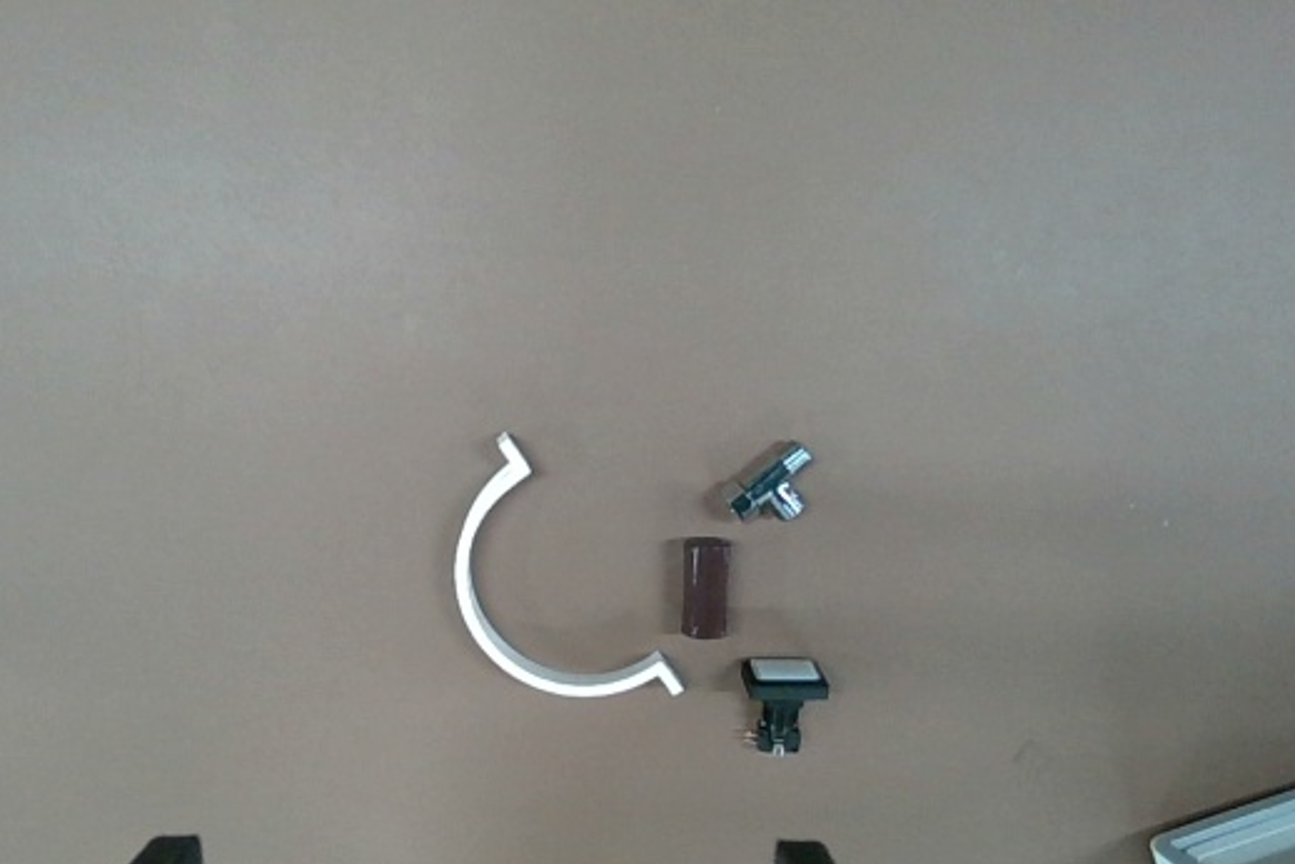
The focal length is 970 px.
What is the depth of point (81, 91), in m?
0.570
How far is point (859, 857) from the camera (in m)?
0.671
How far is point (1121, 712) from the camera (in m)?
0.650
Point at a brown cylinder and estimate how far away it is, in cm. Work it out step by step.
Location: (704, 618)
Opposite edges: (704, 638), (708, 538)
Span in pixels = sqrt((708 - 704)^2 + (638 - 538)^2) = 100 px
Actual span ≈ 6.4 cm
Depth = focal length * actual span / span in pixels = 970 * 6.4 / 100 = 62.1 cm
